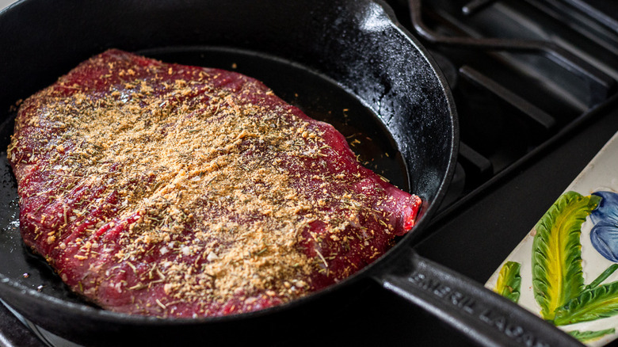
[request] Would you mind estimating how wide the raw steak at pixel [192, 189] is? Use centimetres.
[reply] Just about 14.7 cm.
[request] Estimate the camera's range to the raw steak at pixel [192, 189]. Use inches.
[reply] Looks like 17.7 in.
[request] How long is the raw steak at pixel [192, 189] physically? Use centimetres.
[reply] About 23.5 cm.
